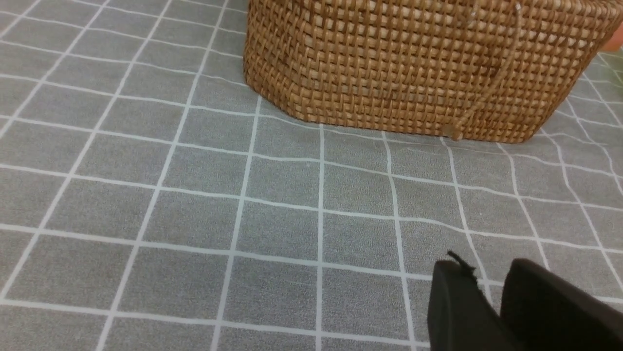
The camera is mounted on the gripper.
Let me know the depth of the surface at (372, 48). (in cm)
Roughly 29.2 centimetres.
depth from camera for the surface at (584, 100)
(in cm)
About 44.4 centimetres from the camera.
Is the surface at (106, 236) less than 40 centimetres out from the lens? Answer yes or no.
yes
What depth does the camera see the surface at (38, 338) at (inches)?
The surface at (38, 338) sits about 7.6 inches away.
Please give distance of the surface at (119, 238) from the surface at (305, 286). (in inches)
I get 4.0 inches.
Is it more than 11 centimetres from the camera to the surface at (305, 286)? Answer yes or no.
yes
